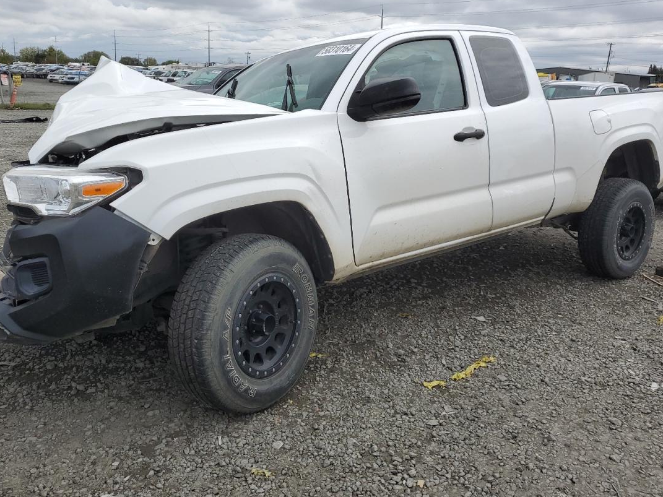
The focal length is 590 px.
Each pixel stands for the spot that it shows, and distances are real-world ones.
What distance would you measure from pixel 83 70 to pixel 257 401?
61386mm

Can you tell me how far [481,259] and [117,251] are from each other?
369 cm

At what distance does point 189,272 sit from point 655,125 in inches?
158

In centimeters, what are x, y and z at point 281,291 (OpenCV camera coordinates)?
(-25, 21, 294)

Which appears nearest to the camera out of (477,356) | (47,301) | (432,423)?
(47,301)

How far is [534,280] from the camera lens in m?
4.84

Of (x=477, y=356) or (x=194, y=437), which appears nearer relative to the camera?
(x=194, y=437)

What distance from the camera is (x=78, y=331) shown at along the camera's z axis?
2.54m

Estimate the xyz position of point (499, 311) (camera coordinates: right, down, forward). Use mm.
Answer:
(1187, 444, 4195)

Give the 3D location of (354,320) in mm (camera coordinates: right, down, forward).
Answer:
(155, 485, 4026)

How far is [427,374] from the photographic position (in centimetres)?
334

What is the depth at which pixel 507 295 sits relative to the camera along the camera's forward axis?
4498 millimetres

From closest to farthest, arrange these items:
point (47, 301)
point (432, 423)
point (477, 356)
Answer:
point (47, 301) < point (432, 423) < point (477, 356)

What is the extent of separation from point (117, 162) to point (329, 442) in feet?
5.07

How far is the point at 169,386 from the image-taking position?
10.3ft

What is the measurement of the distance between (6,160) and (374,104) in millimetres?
9365

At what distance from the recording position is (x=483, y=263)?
17.2 ft

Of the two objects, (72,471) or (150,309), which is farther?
(150,309)

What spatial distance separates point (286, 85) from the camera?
11.8 feet

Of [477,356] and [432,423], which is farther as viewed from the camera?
[477,356]

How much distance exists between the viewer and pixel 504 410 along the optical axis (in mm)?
2989

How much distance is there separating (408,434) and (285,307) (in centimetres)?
84

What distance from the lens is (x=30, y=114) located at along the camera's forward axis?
20.7 m
